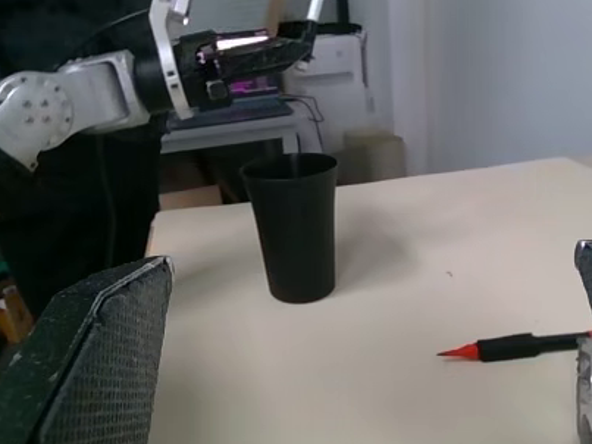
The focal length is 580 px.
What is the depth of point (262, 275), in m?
0.560
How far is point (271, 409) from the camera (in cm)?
37.9
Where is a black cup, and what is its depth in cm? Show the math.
Position in the image: (298, 222)
Edge pixels: (257, 228), (334, 228)
Apparent span = 334 − 257 = 77 px
Actual span ≈ 6.6 cm
Distance = focal length × actual span / apparent span = 580 × 6.6 / 77 = 49.7 cm
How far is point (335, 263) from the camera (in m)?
0.569
